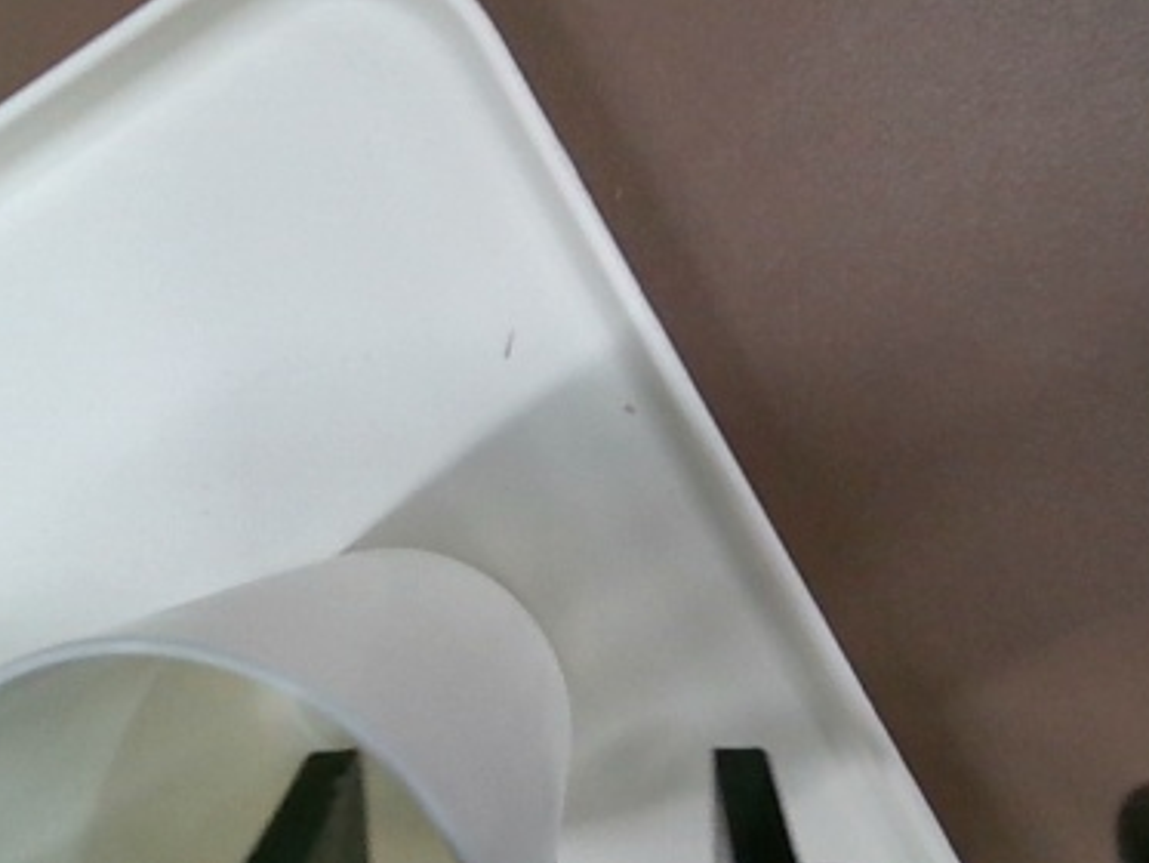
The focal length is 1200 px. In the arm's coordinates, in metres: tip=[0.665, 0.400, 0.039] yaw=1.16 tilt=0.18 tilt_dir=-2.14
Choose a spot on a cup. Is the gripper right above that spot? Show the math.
Cup: at (438, 661)
Where the gripper would land: (532, 804)
Offset right in the image ≈ -0.011 m
Offset up in the image ≈ 0.022 m
Image right, in the arm's axes = (cos(yaw), sin(yaw)) = (cos(1.16), sin(1.16)) = (0.399, 0.917)
Image up, in the arm's axes = (-sin(yaw), cos(yaw)) = (-0.917, 0.399)
Move = offset right × image right + offset up × image up = -0.011 × (0.399, 0.917) + 0.022 × (-0.917, 0.399) = (-0.025, -0.001) m
Goal = tip + move = (0.665, 0.400) + (-0.025, -0.001) = (0.640, 0.399) m
Length of the move = √((-0.025)² + (-0.001)²) = 0.025 m
Lined up (within 0.02 m)? 0.025 ≥ 0.02, so no
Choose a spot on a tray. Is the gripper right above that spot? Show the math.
Tray: at (174, 245)
Where the gripper would land: (532, 804)
Offset right in the image ≈ -0.071 m
Offset up in the image ≈ 0.078 m
Image right, in the arm's axes = (cos(yaw), sin(yaw)) = (cos(1.16), sin(1.16)) = (0.399, 0.917)
Image up, in the arm's axes = (-sin(yaw), cos(yaw)) = (-0.917, 0.399)
Move = offset right × image right + offset up × image up = -0.071 × (0.399, 0.917) + 0.078 × (-0.917, 0.399) = (-0.100, -0.034) m
Goal = tip + move = (0.665, 0.400) + (-0.100, -0.034) = (0.565, 0.366) m
Length of the move = √((-0.100)² + (-0.034)²) = 0.106 m
Lined up (within 0.02 m)? 0.106 ≥ 0.02, so no
